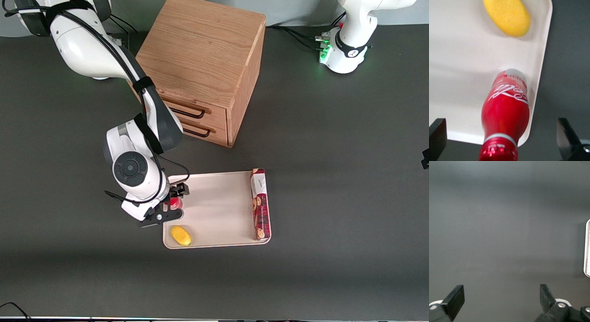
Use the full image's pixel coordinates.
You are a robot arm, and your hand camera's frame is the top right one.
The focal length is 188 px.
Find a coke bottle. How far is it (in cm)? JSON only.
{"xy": [505, 115], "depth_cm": 16.7}
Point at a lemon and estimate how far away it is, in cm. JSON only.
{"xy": [506, 9], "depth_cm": 24.1}
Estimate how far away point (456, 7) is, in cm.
28.7
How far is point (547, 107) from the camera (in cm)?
31.3
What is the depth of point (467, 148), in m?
0.328
